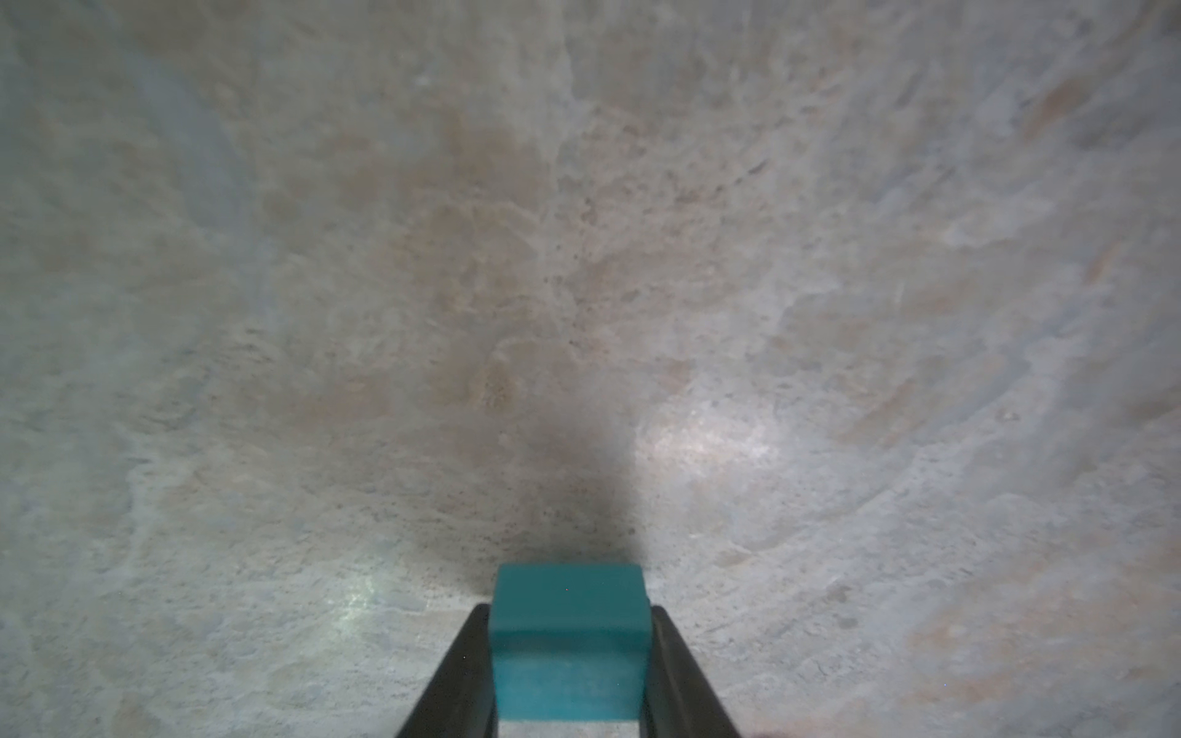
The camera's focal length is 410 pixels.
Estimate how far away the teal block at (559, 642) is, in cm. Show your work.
True size ≈ 3.0 cm
Opposite edges: (489, 642), (651, 642)
Size in the image = 651 − 489 = 162 px
Distance = focal length × true size / size in the image = 410 × 3.0 / 162 = 7.6 cm
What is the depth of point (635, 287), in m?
0.069
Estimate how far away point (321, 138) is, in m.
0.057
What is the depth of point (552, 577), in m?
0.086
